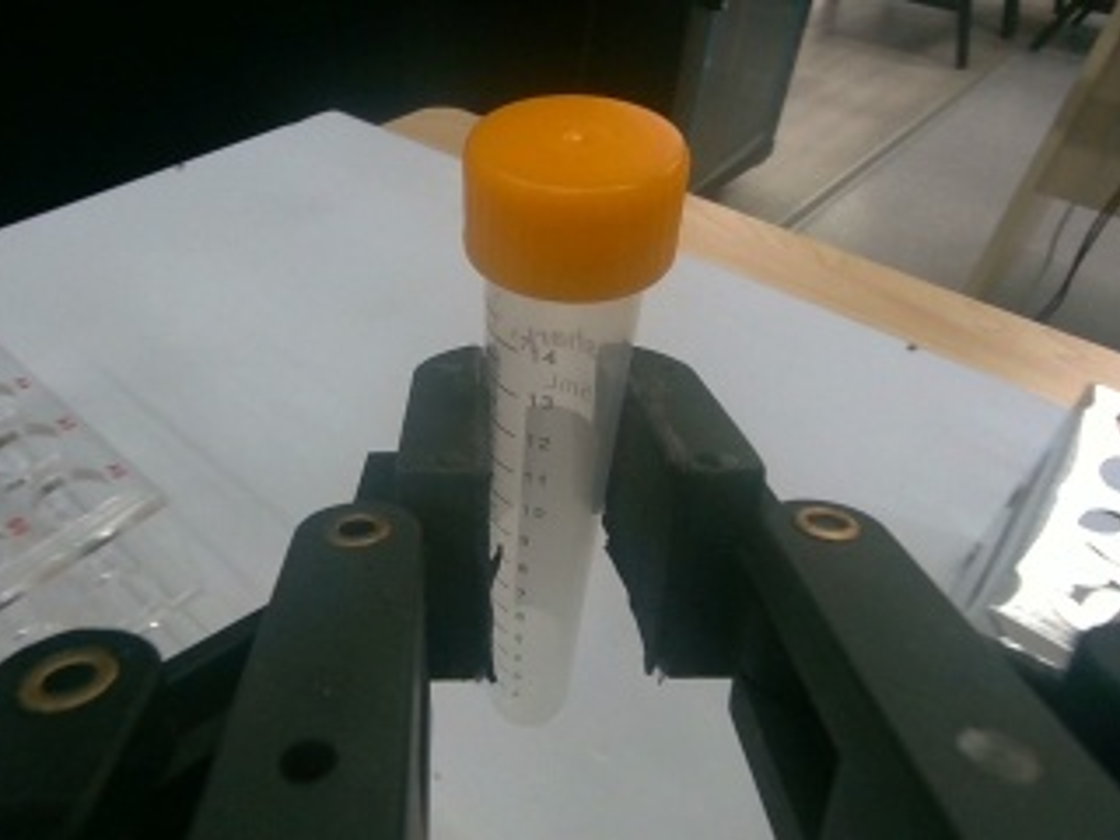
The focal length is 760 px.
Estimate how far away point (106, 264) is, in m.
0.379
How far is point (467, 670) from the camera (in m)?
0.081
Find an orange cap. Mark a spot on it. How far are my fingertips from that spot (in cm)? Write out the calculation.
Where the fingertips would meet: at (553, 465), depth ≈ 11.2 cm
Orange cap: at (572, 159), depth ≈ 6.0 cm
Ahead = object depth - fingertip depth = 6.0 - 11.2 = -5.2 cm
Right of the fingertips ≈ -0.3 cm
Down from the fingertips ≈ -2.7 cm
Distance = √(ahead² + right² + down²) = √((-5.2)² + (-0.3)² + (-2.7)²) = 5.9 cm
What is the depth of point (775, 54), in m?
1.695
